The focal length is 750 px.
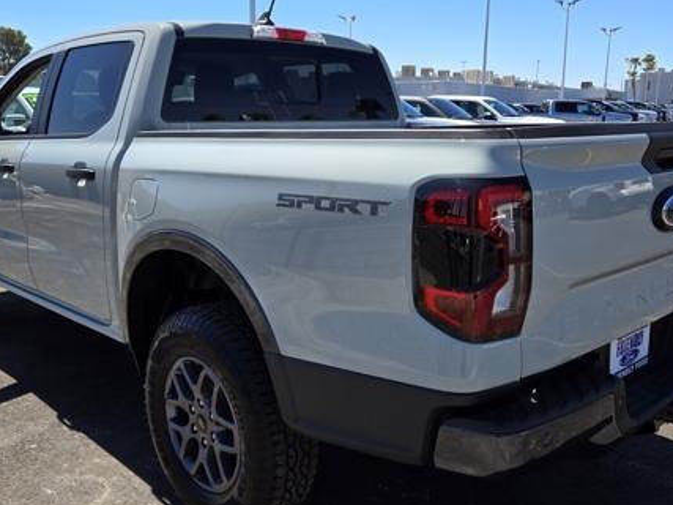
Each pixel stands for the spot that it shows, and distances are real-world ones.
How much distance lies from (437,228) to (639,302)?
3.16 ft

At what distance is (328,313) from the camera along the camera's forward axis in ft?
7.65

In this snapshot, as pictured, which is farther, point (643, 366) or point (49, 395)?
point (49, 395)

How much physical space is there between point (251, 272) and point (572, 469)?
189cm

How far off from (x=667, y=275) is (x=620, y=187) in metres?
0.55

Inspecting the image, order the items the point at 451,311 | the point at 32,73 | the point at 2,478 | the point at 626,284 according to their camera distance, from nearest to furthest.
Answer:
the point at 451,311 < the point at 626,284 < the point at 2,478 < the point at 32,73

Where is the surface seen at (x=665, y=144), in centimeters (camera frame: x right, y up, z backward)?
(113, 37, -257)

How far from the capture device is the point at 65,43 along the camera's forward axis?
159 inches

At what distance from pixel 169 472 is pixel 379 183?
64.3 inches

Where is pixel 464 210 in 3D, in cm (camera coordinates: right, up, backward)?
(34, 11, -202)

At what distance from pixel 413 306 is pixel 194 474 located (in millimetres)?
1380

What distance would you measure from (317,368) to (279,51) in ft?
6.84

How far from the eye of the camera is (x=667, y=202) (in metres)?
2.55

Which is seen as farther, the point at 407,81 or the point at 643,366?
the point at 407,81

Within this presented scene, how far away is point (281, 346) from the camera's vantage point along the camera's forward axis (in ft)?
8.17

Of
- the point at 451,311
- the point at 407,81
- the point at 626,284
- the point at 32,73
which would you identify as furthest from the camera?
the point at 407,81

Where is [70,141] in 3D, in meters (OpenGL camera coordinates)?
(-1.30, 0.54, -3.68)

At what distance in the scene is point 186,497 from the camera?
2987 millimetres

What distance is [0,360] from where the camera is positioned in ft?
16.1

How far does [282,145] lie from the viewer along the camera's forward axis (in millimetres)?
2542

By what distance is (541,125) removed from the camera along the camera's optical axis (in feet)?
7.23

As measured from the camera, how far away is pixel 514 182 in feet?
6.71

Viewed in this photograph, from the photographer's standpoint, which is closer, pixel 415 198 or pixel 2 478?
pixel 415 198
